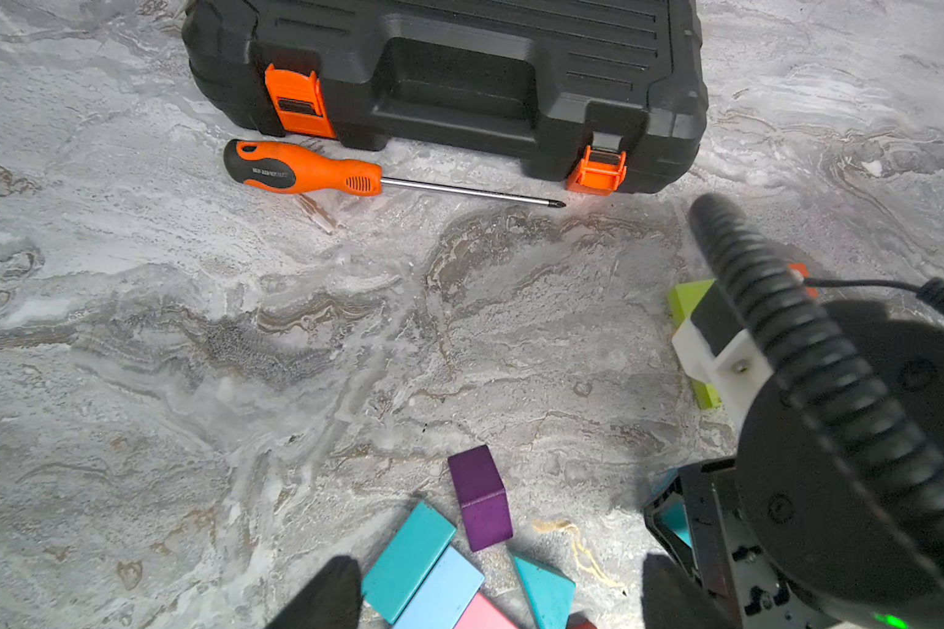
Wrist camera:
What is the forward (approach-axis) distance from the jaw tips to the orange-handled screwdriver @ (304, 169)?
26.5 cm
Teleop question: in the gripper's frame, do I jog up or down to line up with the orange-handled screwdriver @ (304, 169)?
up
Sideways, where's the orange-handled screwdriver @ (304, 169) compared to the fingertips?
left by 14.6 cm
